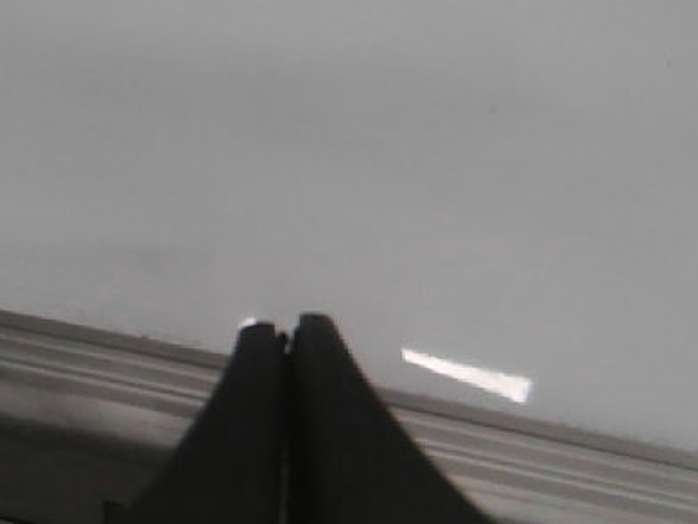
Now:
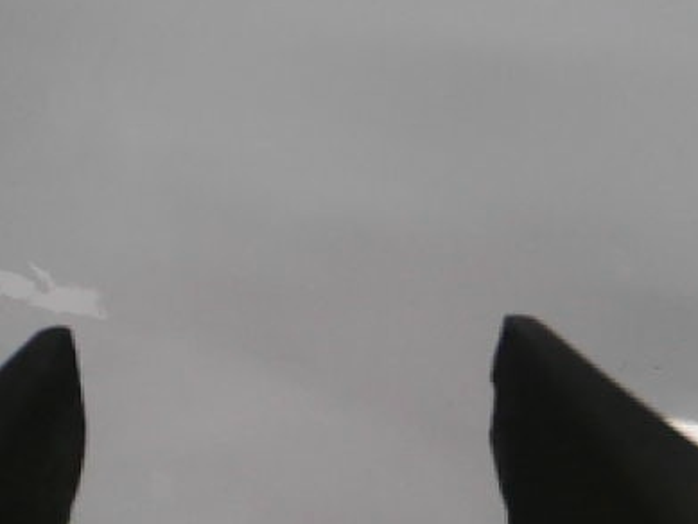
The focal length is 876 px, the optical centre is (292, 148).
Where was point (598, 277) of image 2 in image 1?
out of view
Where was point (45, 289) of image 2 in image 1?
out of view
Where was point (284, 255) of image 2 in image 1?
out of view
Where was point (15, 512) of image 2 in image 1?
on the gripper
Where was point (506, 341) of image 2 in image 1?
on the gripper
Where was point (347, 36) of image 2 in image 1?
out of view
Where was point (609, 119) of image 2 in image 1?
out of view
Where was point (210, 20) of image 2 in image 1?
out of view
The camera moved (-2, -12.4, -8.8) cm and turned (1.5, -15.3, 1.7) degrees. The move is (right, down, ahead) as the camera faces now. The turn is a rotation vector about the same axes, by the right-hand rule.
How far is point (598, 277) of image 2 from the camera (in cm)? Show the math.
In image 1: out of view, so can't triangulate
Depth: about 26.6 cm
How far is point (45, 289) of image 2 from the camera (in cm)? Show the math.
In image 1: out of view, so can't triangulate
Depth: about 32.0 cm
